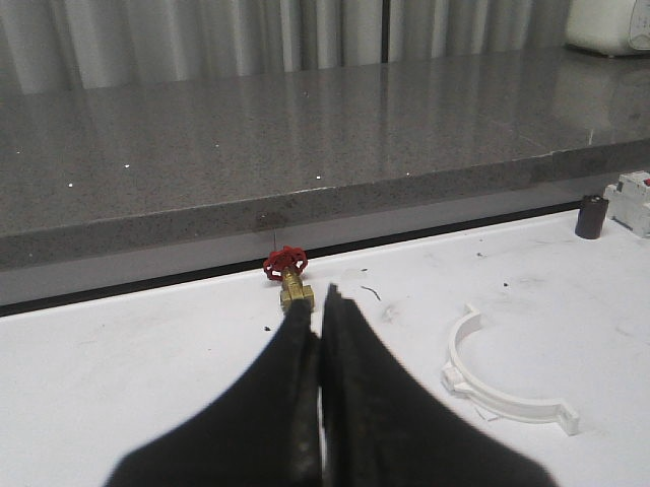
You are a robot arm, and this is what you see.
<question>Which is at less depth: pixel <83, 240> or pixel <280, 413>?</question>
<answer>pixel <280, 413></answer>
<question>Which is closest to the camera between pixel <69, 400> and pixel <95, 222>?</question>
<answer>pixel <69, 400></answer>
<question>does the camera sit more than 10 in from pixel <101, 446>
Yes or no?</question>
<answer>yes</answer>
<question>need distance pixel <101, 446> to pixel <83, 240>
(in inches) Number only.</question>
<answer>9.0</answer>
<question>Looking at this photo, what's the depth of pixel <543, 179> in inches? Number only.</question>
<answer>26.3</answer>
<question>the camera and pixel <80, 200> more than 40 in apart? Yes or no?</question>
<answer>no</answer>
